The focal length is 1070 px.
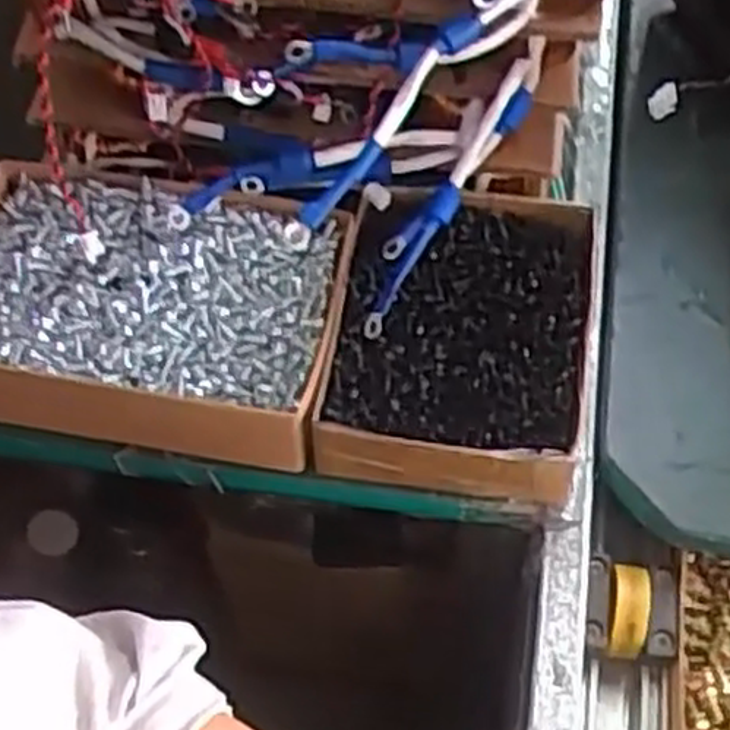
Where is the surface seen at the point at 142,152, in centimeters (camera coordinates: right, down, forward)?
(-13.0, -12.3, 63.9)

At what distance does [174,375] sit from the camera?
55.4cm

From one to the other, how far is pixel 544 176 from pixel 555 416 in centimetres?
15.9

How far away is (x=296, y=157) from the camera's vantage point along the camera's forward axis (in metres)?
0.577

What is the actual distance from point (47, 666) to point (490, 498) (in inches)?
9.73

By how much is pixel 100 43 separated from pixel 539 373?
0.293 meters

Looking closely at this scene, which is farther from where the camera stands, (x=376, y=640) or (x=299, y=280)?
(x=376, y=640)

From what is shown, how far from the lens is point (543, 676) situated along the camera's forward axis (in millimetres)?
485

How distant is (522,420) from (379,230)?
137 mm

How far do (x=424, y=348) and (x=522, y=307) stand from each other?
61 mm

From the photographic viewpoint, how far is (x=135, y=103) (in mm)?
628

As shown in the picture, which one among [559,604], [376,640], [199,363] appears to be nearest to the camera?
[559,604]

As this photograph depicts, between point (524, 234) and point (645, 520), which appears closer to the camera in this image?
point (645, 520)

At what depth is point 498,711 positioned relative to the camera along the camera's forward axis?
3.091 ft

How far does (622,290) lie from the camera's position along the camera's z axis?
62.1 centimetres

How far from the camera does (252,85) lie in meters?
0.582

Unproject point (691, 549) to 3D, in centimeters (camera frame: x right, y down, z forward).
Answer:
(16.8, 9.5, 54.1)

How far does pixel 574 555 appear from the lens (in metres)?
0.523

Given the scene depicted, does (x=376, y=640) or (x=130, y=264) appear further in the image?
(x=376, y=640)

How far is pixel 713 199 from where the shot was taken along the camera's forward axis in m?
0.676

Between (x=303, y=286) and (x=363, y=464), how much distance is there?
0.356 ft

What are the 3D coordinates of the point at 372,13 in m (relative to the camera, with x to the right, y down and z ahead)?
(0.004, -0.178, 0.558)

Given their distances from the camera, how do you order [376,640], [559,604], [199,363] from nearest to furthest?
[559,604] < [199,363] < [376,640]
